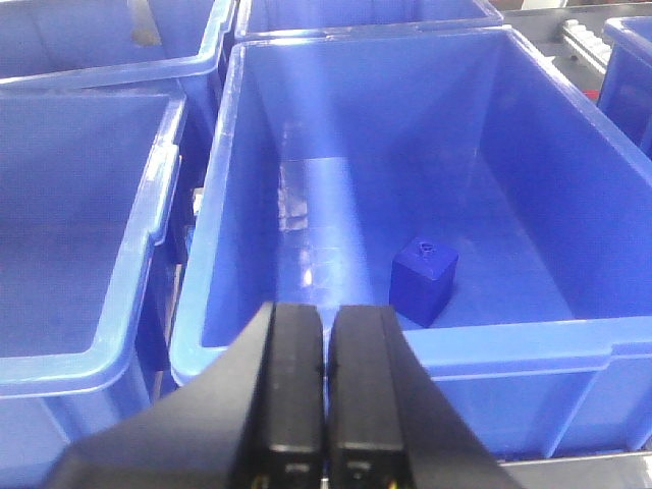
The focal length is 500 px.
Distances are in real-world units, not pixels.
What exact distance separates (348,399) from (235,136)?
398 millimetres

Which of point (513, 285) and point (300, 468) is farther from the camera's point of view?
point (513, 285)

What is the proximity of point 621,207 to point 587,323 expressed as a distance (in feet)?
0.578

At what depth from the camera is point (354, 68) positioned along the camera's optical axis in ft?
2.088

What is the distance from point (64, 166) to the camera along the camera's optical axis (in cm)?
56.7

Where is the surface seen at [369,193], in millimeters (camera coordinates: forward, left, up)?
(647, -70, 37)

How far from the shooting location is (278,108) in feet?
2.186

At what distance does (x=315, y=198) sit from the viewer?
0.643 meters

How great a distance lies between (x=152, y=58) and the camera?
2.700 feet

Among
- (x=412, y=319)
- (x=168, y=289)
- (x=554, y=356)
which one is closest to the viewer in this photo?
(x=554, y=356)

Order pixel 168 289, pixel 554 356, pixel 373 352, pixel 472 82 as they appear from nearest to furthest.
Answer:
pixel 373 352 → pixel 554 356 → pixel 168 289 → pixel 472 82

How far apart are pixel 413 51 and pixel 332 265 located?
28.8cm

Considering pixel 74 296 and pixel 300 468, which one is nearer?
pixel 300 468

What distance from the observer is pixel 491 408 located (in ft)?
1.045

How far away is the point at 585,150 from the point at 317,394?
44.9 centimetres

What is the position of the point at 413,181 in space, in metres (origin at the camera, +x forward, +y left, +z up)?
(0.660, -0.129, 0.053)

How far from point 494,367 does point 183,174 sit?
32.7cm

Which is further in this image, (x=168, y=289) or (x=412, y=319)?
(x=412, y=319)

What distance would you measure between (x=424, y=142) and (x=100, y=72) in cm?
41.4

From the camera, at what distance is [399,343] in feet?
0.332

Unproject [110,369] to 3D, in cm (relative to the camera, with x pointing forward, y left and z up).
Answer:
(27.7, 11.2, -8.1)

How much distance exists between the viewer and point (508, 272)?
52.6cm

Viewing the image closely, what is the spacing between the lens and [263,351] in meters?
0.095
